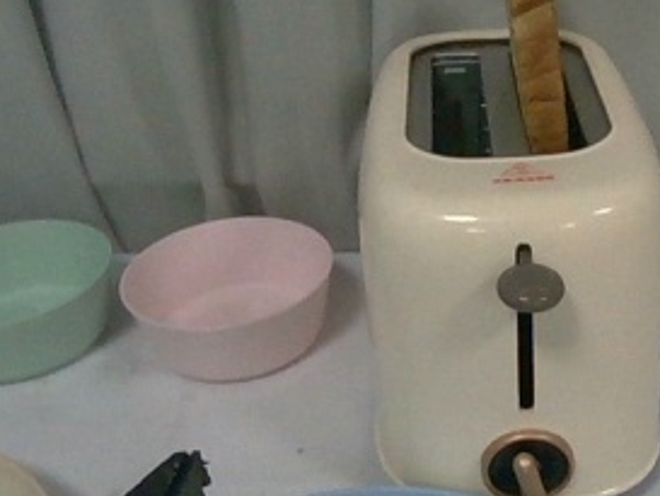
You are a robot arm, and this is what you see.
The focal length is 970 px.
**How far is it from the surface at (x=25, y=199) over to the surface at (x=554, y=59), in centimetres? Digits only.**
37.7

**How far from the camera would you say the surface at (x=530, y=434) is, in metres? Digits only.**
0.390

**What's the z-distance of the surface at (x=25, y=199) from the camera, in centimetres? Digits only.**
64.3

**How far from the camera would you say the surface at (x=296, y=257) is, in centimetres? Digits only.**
59.2

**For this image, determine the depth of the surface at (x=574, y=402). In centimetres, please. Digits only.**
38.4

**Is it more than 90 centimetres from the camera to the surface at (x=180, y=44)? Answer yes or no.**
No.

